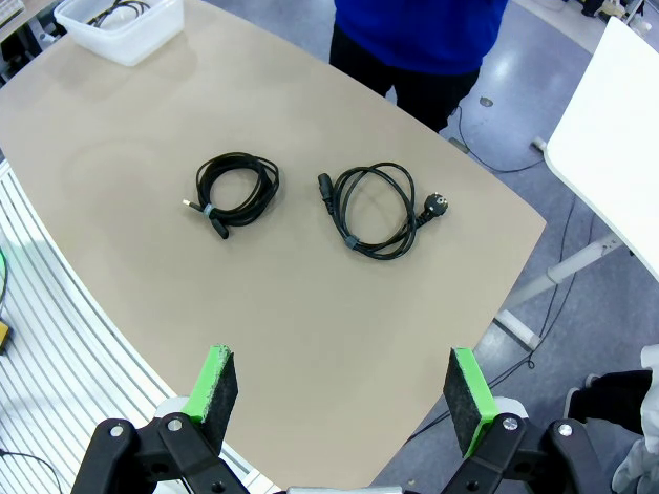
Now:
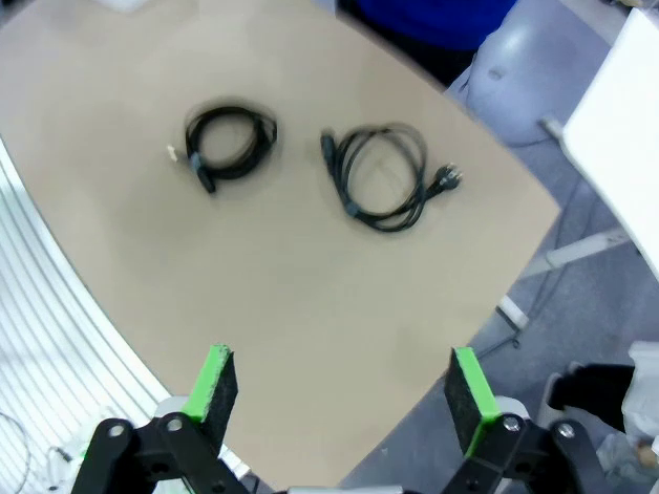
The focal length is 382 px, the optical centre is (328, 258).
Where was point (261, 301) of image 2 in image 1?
[276, 331]
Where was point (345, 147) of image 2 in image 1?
[341, 184]
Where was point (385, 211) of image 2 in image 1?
[381, 241]
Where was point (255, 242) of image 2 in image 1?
[266, 279]
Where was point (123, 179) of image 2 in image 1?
[143, 230]
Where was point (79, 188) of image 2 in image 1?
[102, 240]
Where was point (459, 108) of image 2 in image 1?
[446, 138]
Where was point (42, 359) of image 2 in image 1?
[72, 402]
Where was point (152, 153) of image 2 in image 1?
[168, 206]
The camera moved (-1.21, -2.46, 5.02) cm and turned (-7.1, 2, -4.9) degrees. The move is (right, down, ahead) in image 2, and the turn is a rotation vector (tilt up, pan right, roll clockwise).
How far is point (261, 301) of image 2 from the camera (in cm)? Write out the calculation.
Same point in image 1: (276, 331)
Lens distortion: small
Corrected for the turn = (276, 331) rotated by (7.1, -2, 4.9) degrees = (259, 278)
Disparity in y = 278 - 301 = -23 px
Pixels from centre = 278 - 258 = 20 px
Depth = (focal length · move down - pixels from centre · move ahead) / disparity = (382 · (-2.46) - 20 · 5.02) / (-23) = (-939.72 - 100.4) / (-23) = -1040.12 / (-23) = 45.2 cm
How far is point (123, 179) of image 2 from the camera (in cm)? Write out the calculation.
Same point in image 1: (143, 230)
Lens distortion: too large to triangulate
Estimated depth ≈ 47.4 cm
